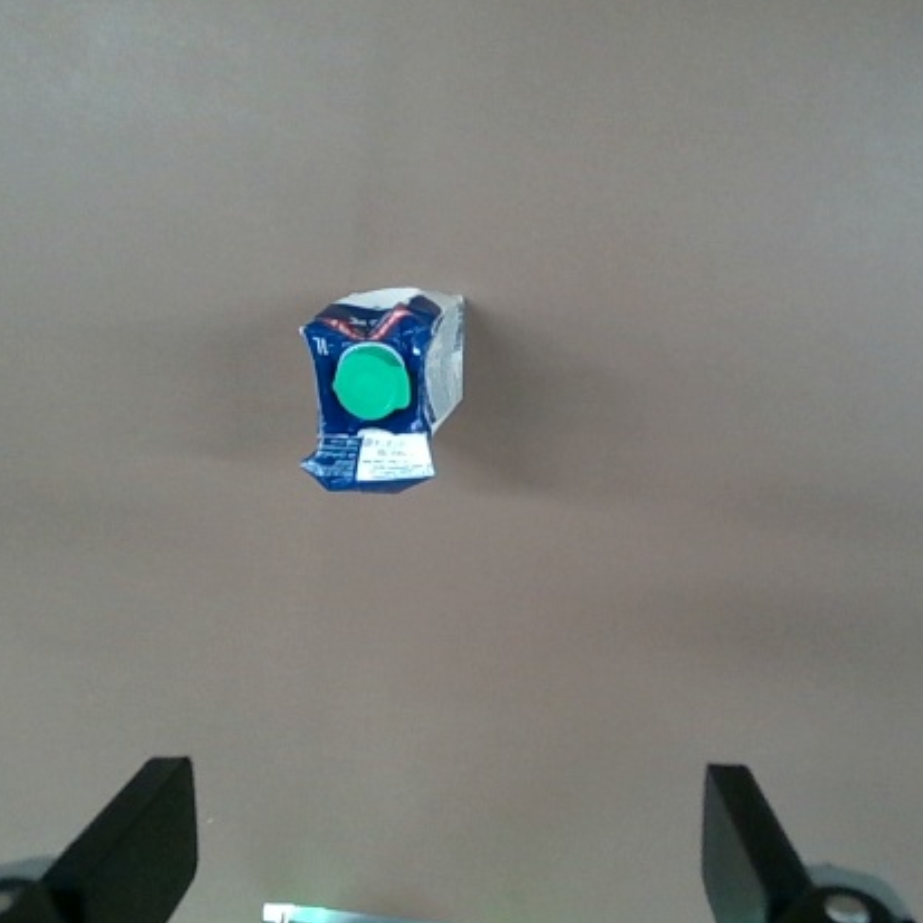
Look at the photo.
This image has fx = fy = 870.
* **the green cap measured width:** 3.3 centimeters
